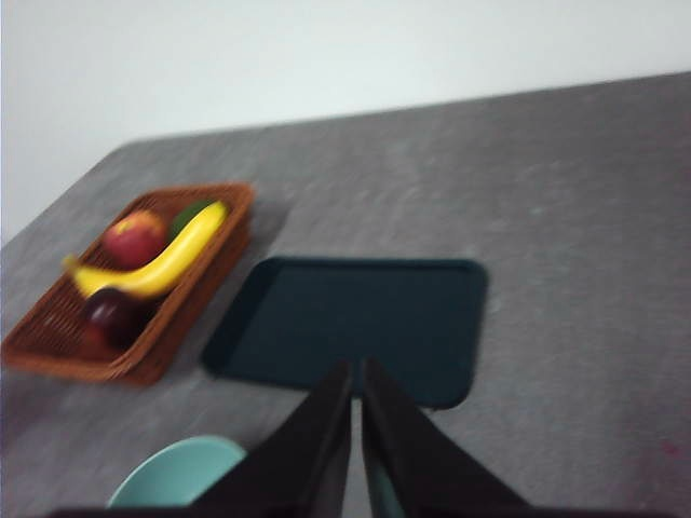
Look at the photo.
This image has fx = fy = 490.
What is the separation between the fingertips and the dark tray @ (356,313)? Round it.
Distance is 0.35 m.
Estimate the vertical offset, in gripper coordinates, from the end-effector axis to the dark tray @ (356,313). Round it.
It's 0.15 m down in the gripper's frame.
